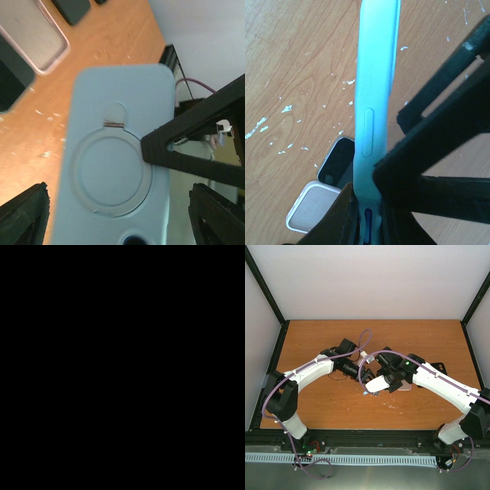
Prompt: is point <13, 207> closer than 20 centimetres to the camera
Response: Yes

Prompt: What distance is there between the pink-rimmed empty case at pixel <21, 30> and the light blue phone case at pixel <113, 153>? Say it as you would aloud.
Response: Twenty-one centimetres

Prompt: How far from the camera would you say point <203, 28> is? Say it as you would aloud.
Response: Sixty centimetres

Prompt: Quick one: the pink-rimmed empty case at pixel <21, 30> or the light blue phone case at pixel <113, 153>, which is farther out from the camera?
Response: The pink-rimmed empty case

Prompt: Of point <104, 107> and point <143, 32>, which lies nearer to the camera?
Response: Point <104, 107>

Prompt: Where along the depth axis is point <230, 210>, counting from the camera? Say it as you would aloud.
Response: Seven centimetres

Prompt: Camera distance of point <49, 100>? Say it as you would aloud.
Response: Twenty-six centimetres

